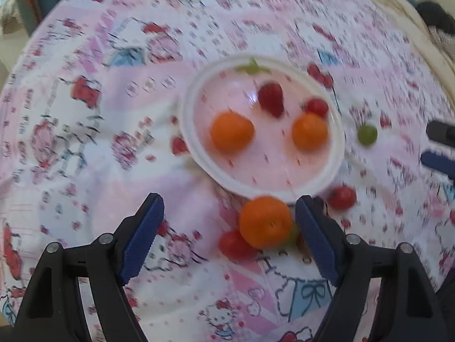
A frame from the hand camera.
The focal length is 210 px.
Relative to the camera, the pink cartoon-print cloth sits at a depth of 18.4 cm.
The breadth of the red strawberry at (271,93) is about 3.1 cm.
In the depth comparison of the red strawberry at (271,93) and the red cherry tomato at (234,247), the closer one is the red cherry tomato.
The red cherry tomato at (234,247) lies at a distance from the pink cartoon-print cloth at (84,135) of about 19.0 cm.
